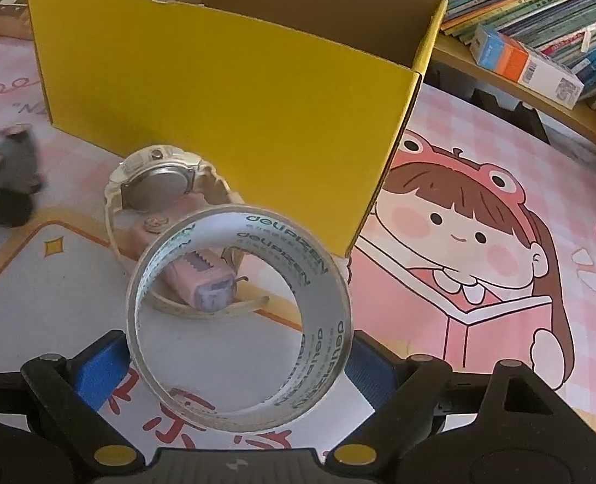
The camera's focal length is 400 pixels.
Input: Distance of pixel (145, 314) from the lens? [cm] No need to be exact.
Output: Around 19 cm.
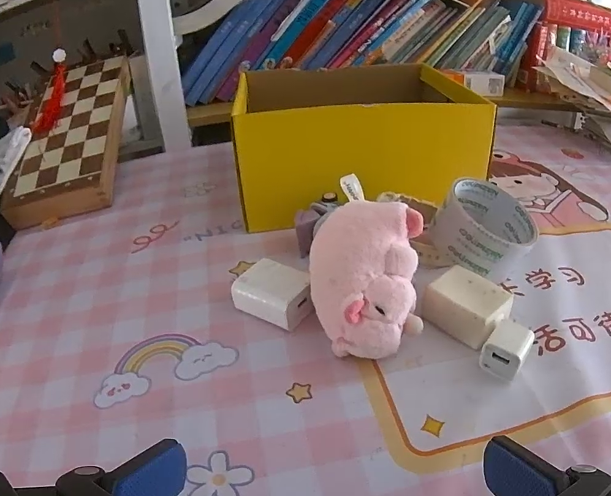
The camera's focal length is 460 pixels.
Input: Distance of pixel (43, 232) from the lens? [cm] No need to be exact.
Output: Around 49 cm.
